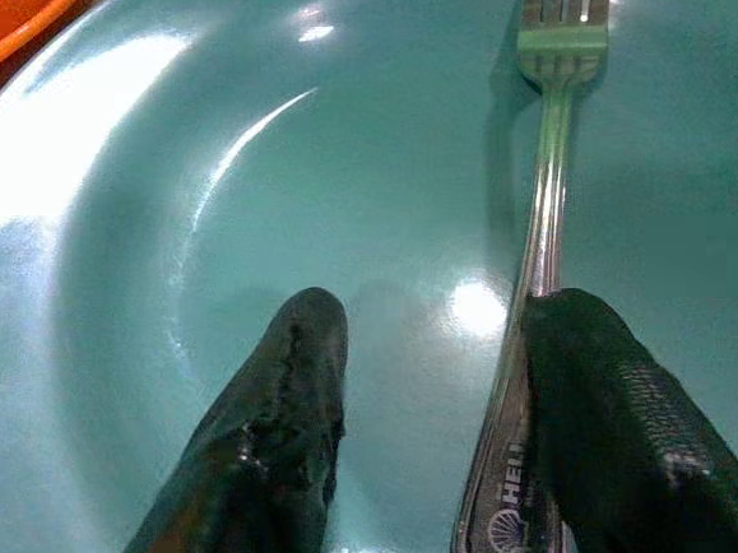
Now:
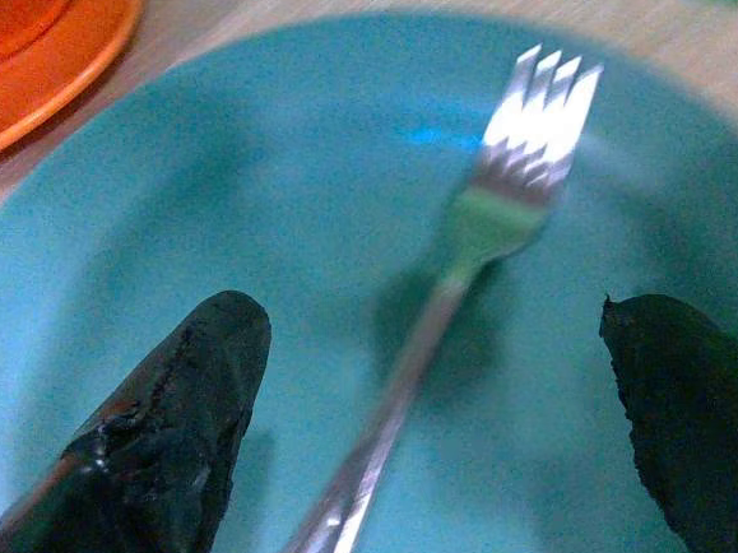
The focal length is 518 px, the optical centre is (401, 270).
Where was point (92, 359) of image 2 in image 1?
[119, 302]
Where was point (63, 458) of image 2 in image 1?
on the gripper
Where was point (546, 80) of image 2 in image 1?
out of view
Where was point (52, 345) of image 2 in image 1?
[72, 290]
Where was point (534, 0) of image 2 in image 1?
out of view
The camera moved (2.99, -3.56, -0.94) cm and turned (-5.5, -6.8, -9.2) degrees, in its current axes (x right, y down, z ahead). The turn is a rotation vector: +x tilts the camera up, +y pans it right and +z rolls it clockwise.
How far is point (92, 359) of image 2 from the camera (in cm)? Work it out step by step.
Same point in image 1: (119, 302)
Lens distortion: small
Corrected for the turn = (119, 302) rotated by (5.5, 6.8, 9.2) degrees = (196, 214)
Disparity in y = 214 - 359 = -145 px
Pixels from centre = 214 - 270 = -56 px
Depth = (focal length · move down - pixels from centre · move ahead) / disparity = (518 · (-3.56) - (-56) · (-0.94)) / (-145) = (-1844.08 - 52.64) / (-145) = -1896.72 / (-145) = 13.1 cm
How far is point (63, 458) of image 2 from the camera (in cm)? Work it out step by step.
Same point in image 1: it moves with the camera, so can't triangulate
Depth ≈ 5.8 cm
